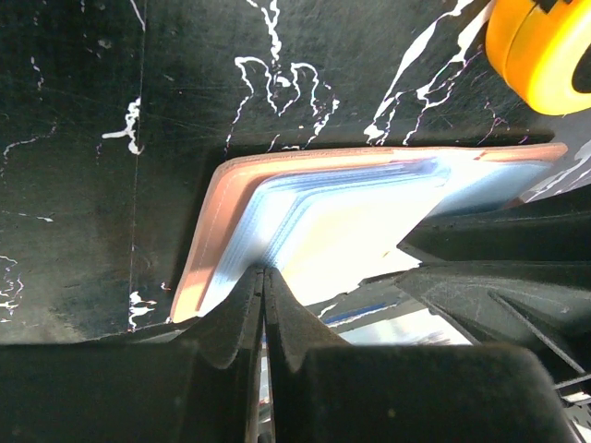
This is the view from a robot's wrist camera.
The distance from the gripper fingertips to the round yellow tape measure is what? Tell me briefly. About 109 millimeters from the round yellow tape measure.
